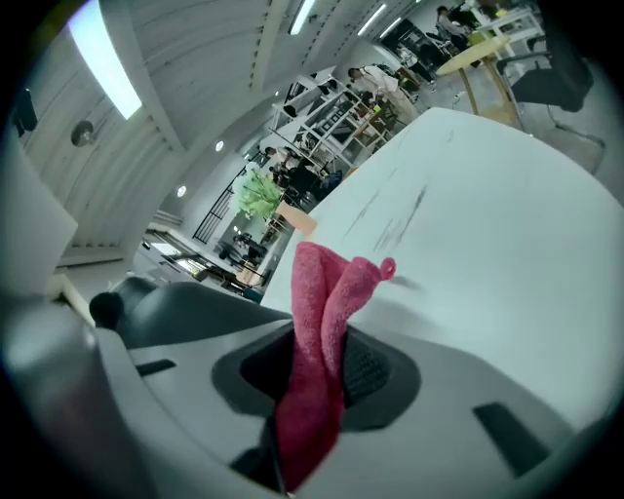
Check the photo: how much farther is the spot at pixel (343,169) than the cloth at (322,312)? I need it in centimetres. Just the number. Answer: 246.7
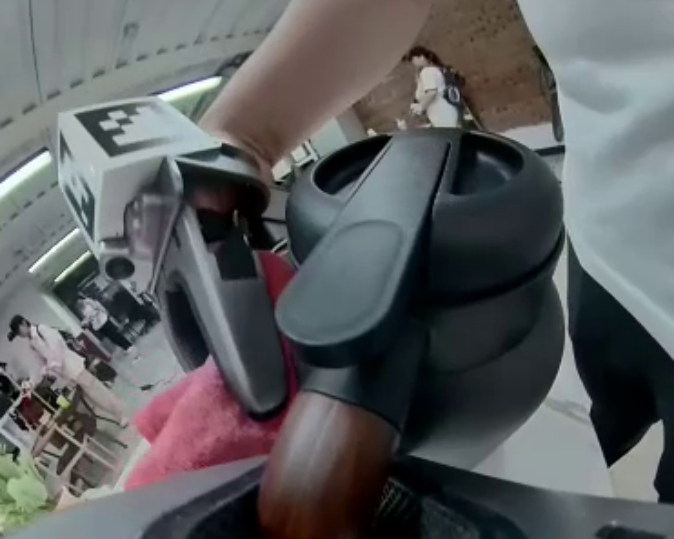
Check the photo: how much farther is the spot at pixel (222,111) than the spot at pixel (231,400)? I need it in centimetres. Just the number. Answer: 8.8
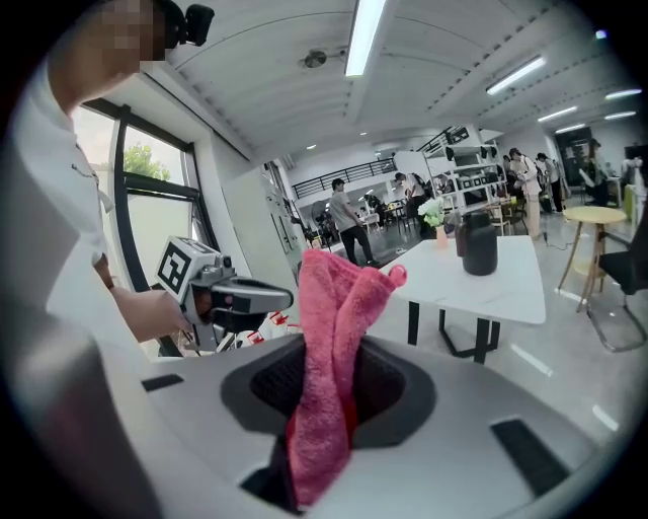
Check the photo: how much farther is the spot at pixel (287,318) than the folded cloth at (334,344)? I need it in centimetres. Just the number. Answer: 108.6
